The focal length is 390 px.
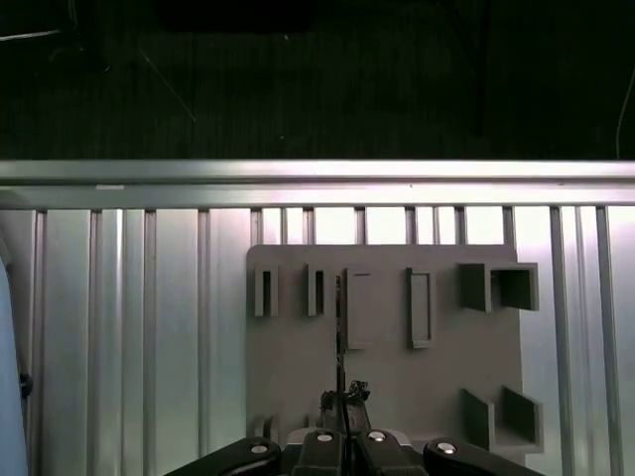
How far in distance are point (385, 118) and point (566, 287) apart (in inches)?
37.38

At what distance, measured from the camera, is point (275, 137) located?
1149 millimetres

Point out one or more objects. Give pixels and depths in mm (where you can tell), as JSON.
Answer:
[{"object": "holder block", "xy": [387, 398], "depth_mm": 290}, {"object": "ram", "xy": [339, 332]}]

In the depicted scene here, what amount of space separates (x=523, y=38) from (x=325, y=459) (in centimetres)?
145.9

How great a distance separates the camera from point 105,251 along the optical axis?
0.945ft

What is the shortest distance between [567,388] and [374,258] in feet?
0.602

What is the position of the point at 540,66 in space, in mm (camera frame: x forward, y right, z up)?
(1207, 693, 545)

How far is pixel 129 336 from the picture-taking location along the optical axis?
28.5cm

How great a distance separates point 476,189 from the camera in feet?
1.020

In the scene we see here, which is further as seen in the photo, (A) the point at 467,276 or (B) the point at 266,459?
(A) the point at 467,276

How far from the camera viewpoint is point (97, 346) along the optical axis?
0.283 m

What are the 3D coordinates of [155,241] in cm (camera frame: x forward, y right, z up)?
(29.4, -12.2, 0.0)

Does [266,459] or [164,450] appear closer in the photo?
[266,459]

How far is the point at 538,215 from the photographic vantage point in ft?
1.025

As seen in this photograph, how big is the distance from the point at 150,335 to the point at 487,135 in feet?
3.823

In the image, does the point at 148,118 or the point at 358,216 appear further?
the point at 148,118

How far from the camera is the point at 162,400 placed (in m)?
0.285

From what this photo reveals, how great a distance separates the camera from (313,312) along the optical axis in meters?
0.269
